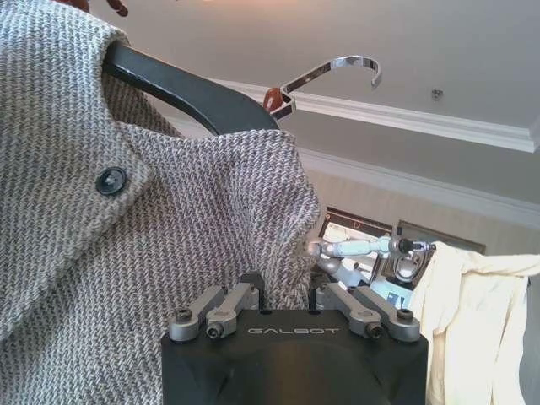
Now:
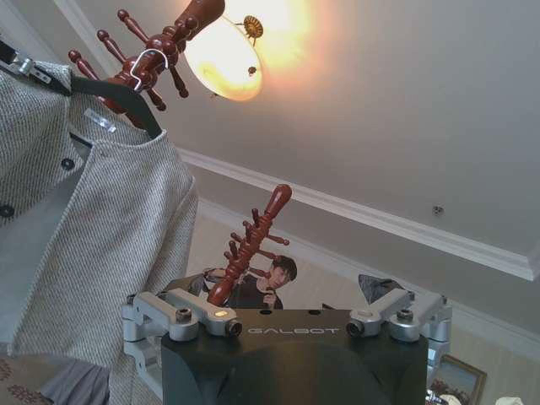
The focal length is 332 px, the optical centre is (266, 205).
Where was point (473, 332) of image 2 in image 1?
[475, 211]
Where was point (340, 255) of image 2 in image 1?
[340, 157]
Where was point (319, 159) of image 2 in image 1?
[308, 58]
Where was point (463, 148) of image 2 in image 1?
[466, 17]
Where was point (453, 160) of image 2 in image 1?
[455, 34]
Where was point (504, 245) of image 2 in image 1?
[508, 120]
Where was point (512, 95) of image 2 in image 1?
out of view
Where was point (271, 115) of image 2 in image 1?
[248, 13]
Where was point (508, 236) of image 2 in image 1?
[512, 110]
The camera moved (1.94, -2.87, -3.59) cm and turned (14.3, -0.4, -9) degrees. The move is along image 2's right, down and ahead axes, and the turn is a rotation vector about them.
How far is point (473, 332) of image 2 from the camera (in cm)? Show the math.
In image 1: (475, 211)
Lens distortion: small
Without the rotation = (475, 211) rotated by (-14.3, 0.4, 9) degrees = (478, 331)
Disparity in x = 478 − 473 = 5 px, too small to triangulate
Estimated depth ≈ 314.1 cm
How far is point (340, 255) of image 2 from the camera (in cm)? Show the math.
In image 1: (340, 157)
Lens distortion: small
Without the rotation = (340, 157) rotated by (-14.3, 0.4, 9) degrees = (342, 252)
Disparity in y = 252 − 255 = -3 px, too small to triangulate
Estimated depth ≈ 391.7 cm
